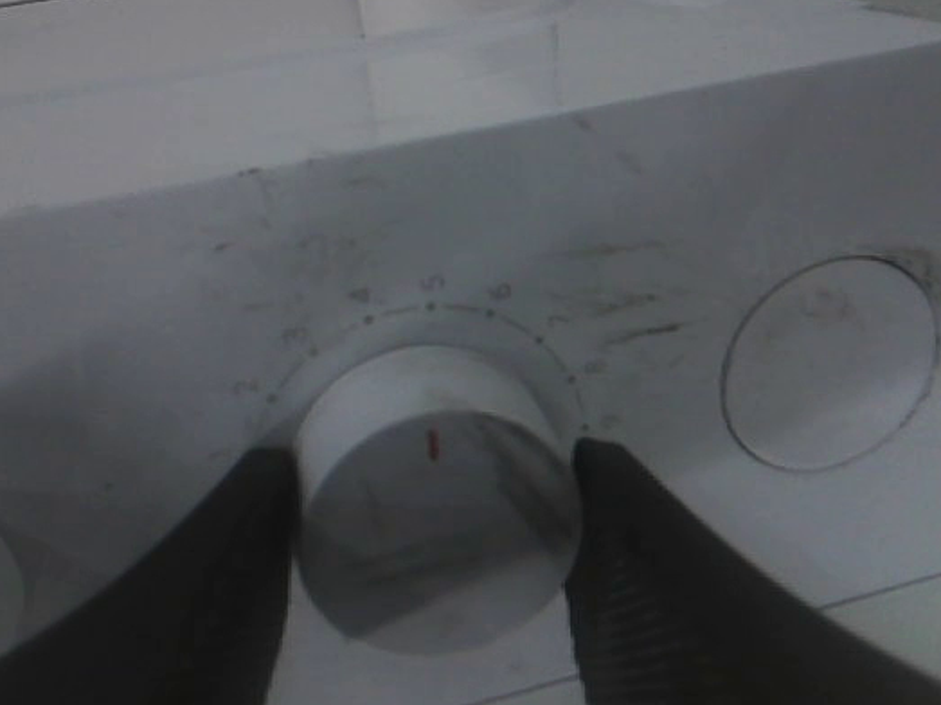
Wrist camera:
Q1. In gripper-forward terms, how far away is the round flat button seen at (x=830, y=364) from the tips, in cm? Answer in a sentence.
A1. I'd say 1.9 centimetres.

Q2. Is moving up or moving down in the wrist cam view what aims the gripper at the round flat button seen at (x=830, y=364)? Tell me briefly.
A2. Looks like up.

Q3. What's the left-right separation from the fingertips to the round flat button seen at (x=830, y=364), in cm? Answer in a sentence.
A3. It's 6.1 centimetres to the right.

